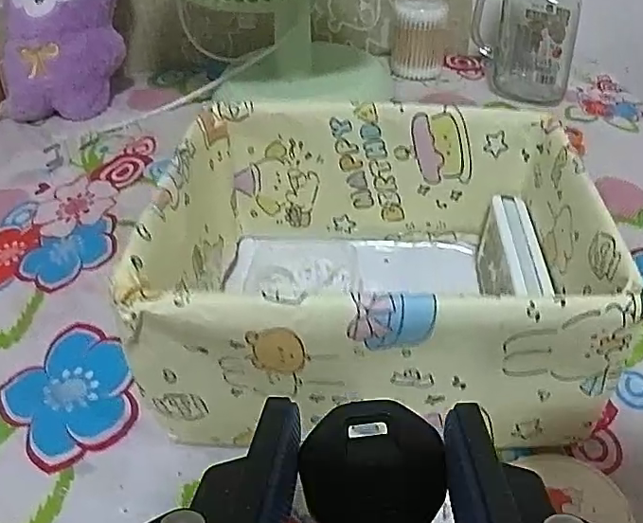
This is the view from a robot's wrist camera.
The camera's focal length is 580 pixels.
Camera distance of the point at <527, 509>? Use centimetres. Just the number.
8.1
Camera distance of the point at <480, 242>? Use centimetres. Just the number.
33.9
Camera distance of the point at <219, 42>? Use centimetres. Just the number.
60.6
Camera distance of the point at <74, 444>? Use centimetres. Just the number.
25.8
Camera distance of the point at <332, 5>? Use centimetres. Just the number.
59.5
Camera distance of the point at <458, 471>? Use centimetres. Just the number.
9.8
